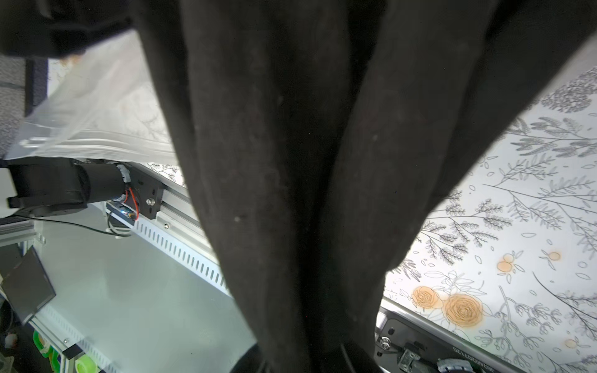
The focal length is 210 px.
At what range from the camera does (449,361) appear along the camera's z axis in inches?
9.66

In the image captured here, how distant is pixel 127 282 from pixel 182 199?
232 millimetres

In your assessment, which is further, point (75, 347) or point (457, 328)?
point (75, 347)

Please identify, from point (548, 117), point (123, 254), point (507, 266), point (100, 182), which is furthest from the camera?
point (123, 254)

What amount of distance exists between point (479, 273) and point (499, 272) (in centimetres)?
1.8

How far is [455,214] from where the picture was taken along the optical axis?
0.775 feet

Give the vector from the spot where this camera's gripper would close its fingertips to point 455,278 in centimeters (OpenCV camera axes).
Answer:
(18.0, 4.8, 14.9)

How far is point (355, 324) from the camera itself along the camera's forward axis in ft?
0.233

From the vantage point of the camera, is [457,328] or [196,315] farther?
[196,315]

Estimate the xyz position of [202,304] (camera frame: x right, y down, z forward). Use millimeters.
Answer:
(-175, 193, 372)

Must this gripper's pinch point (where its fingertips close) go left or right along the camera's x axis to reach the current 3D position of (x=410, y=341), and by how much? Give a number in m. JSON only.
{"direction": "right", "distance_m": 0.137}

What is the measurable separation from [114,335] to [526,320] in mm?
725

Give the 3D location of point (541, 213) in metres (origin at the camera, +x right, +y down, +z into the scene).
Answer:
(0.246, 0.024, 0.213)

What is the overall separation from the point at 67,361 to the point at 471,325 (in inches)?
33.14

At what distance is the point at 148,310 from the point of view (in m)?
0.419

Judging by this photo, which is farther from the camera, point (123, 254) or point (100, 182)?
point (123, 254)

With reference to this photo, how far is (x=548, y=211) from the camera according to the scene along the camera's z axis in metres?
0.211

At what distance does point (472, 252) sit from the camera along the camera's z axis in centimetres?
23.6

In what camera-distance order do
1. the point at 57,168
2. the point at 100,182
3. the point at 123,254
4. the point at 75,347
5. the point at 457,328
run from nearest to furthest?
the point at 457,328 → the point at 57,168 → the point at 100,182 → the point at 123,254 → the point at 75,347

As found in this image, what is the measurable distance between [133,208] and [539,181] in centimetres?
57.2

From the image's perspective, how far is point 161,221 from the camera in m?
0.378

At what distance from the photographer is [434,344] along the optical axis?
253 mm

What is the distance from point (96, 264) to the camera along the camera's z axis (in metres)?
0.453

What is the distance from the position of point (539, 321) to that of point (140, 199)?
0.576m

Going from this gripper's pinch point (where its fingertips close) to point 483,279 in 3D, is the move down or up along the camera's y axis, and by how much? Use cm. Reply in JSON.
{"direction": "down", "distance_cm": 4.6}

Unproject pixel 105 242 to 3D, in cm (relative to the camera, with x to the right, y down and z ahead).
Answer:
(-40.9, 10.7, 43.6)

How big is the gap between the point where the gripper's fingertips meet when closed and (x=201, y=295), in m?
0.350
